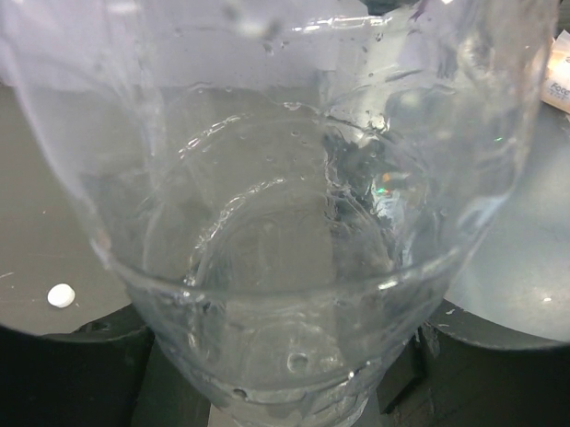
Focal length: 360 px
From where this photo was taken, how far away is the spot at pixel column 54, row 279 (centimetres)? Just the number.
53.9
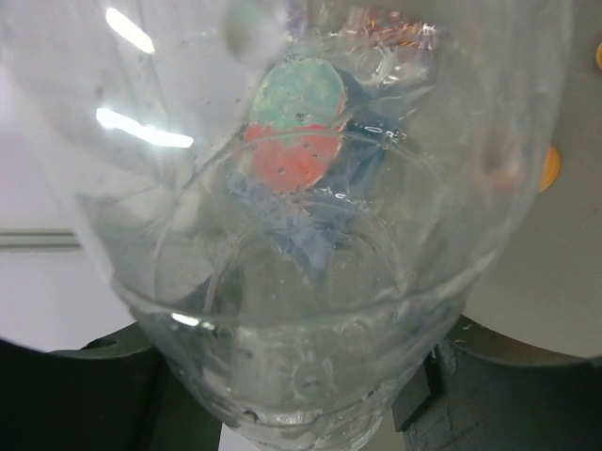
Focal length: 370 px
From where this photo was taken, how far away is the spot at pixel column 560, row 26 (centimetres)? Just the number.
36.4
